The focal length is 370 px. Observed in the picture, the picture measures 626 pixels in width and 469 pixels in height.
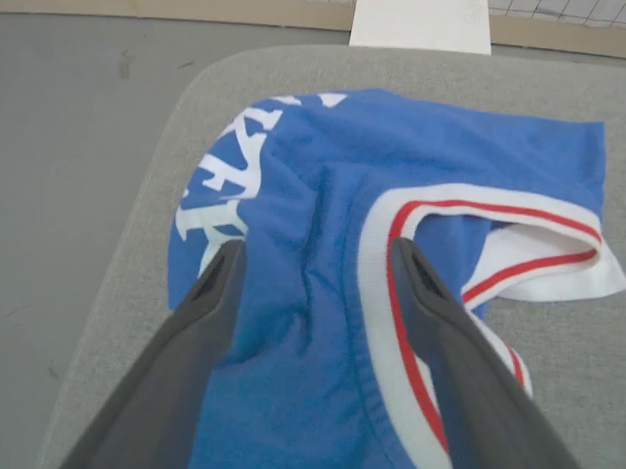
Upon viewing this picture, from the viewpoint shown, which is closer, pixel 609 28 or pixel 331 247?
pixel 331 247

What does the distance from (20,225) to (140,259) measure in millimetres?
566

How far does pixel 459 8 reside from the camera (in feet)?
1.850

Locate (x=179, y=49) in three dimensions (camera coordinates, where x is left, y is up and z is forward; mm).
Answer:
(289, 400, 778)

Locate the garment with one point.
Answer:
(294,185)

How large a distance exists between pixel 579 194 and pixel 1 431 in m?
0.699

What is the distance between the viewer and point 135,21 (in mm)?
809

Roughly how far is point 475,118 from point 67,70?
0.923 meters

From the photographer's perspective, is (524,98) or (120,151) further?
(120,151)

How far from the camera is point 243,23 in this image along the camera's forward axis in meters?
0.777

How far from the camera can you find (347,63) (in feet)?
0.863

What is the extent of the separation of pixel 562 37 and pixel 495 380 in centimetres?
84.5

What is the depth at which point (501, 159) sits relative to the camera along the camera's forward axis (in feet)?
0.527

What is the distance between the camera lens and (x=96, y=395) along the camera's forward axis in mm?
186

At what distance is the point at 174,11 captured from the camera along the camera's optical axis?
30.26 inches

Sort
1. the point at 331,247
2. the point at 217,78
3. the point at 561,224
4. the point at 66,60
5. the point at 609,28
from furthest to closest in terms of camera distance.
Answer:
the point at 66,60
the point at 609,28
the point at 217,78
the point at 561,224
the point at 331,247

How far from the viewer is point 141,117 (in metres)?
0.694

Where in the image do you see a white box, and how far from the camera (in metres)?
(421,10), 0.569 metres

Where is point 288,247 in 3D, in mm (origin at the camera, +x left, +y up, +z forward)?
(9, -5, 128)
